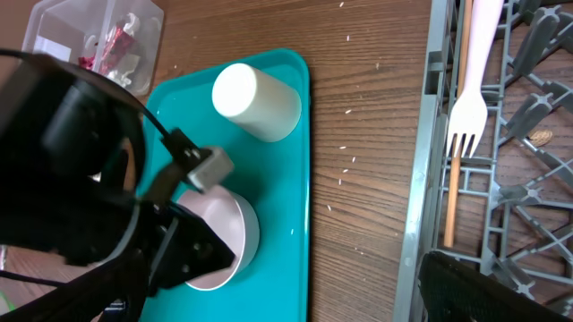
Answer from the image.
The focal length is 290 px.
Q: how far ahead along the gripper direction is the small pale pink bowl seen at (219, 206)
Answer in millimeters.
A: Approximately 238 mm.
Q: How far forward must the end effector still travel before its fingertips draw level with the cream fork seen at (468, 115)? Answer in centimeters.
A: The cream fork seen at (468, 115) is 14.8 cm ahead.
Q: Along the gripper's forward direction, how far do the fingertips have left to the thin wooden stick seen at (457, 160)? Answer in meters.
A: 0.143 m forward.
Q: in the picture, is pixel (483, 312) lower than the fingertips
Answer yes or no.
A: Yes.
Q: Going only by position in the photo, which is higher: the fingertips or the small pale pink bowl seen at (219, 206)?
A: The small pale pink bowl seen at (219, 206) is higher in the photo.
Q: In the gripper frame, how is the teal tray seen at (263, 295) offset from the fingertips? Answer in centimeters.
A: In the end effector's frame, the offset from the fingertips to the teal tray seen at (263, 295) is 2.4 cm left, 20.8 cm down and 16.5 cm forward.
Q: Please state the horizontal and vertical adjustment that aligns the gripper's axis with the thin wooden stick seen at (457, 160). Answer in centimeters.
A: The sideways and vertical offset from the gripper's axis to the thin wooden stick seen at (457, 160) is 14.0 cm right and 2.7 cm down.
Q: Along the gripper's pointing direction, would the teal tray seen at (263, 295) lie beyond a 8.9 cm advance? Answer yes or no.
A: Yes.
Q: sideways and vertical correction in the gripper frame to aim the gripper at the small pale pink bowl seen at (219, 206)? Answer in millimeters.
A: Aligning the claw with the small pale pink bowl seen at (219, 206) in the gripper's own frame takes 83 mm left and 135 mm down.
